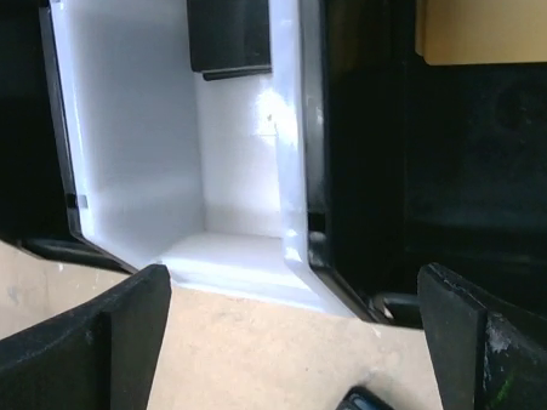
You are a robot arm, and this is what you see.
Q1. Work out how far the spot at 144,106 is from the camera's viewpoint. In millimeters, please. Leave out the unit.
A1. 241

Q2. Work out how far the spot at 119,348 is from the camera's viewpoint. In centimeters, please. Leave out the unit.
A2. 10.8

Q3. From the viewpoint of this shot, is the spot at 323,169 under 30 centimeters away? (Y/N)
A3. Y

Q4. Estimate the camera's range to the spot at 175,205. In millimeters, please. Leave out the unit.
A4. 263

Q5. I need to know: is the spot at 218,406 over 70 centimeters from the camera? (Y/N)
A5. N

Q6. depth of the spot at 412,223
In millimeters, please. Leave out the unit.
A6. 220

